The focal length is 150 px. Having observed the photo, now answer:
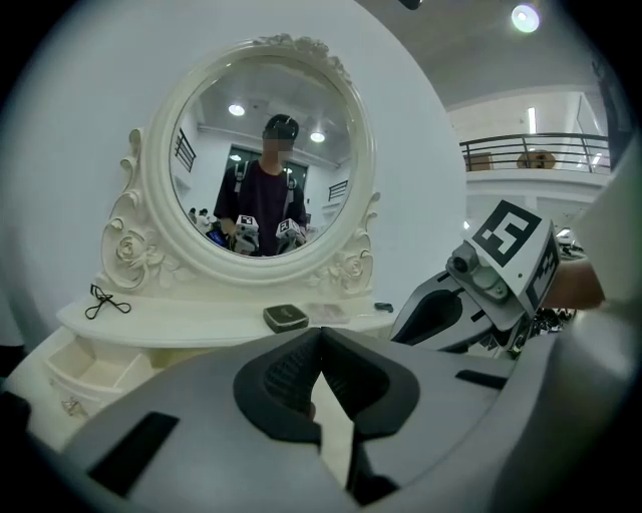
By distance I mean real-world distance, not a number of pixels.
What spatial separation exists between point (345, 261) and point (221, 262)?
0.289 metres

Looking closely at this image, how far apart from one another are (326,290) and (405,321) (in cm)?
25.5

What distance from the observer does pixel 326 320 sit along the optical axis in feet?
0.936

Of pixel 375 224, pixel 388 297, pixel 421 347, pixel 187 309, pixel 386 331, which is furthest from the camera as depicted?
pixel 388 297

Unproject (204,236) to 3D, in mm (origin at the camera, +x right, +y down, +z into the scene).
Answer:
(-225, -34, 253)

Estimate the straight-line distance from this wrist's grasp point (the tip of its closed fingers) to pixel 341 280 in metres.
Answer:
0.301

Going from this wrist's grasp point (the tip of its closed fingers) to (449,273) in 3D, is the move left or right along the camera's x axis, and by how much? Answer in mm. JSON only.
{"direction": "right", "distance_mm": 141}

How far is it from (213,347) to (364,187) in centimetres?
47.6

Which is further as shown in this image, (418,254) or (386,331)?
(418,254)

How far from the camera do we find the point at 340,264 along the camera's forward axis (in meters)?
0.399

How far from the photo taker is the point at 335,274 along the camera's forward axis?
39.6cm

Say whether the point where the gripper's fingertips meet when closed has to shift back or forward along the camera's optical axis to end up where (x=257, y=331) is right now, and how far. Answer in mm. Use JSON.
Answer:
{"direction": "forward", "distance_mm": 110}

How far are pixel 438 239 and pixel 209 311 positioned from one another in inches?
41.57

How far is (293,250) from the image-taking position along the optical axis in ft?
1.134

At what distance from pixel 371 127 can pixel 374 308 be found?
20.90 inches

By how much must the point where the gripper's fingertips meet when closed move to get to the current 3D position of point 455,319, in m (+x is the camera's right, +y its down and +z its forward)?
(0.123, 0.009, 0.002)

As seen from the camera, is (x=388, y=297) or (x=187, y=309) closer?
(x=187, y=309)

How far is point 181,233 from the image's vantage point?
211 millimetres

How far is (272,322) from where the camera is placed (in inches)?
9.09

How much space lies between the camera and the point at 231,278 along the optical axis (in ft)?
0.879

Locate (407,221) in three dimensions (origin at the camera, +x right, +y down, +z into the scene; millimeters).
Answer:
(351, -131, 553)

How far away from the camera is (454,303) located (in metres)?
0.123

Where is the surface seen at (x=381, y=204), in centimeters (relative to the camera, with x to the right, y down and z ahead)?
(19.9, -16.2, 46.1)

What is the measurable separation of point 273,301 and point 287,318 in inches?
3.65

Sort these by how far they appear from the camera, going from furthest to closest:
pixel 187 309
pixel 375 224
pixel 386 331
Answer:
pixel 375 224 → pixel 386 331 → pixel 187 309

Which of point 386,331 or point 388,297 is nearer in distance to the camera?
point 386,331

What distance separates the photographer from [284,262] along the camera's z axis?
1.045ft
